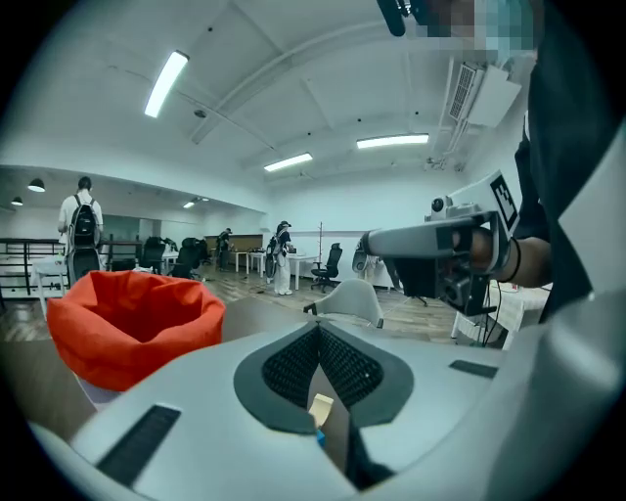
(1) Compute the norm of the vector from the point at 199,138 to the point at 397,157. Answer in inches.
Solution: About 177.3 in, straight-line.
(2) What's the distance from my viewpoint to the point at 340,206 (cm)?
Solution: Roughly 387.2 cm from the viewpoint.
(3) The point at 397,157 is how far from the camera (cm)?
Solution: Somewhere near 280.3 cm.
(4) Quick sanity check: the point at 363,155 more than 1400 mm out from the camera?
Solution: yes
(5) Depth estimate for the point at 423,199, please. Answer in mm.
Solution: 2996 mm, roughly.
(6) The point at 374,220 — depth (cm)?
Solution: Around 352.6 cm.
